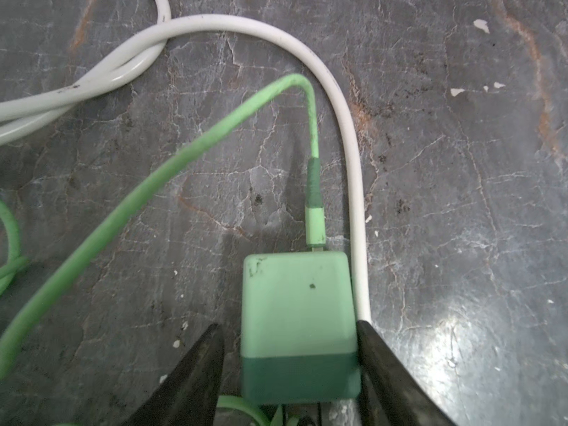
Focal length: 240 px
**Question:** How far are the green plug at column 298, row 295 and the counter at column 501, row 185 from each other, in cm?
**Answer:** Somewhere around 11.7 cm.

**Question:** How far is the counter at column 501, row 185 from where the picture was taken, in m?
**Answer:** Roughly 0.118 m.

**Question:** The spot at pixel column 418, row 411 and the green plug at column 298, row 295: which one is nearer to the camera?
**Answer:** The spot at pixel column 418, row 411 sits closer.

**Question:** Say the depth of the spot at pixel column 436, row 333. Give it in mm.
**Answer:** 107 mm, roughly.

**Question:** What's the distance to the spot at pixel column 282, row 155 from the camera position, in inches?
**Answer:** About 4.8 in from the camera.

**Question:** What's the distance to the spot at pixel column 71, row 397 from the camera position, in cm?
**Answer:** Approximately 10.5 cm.

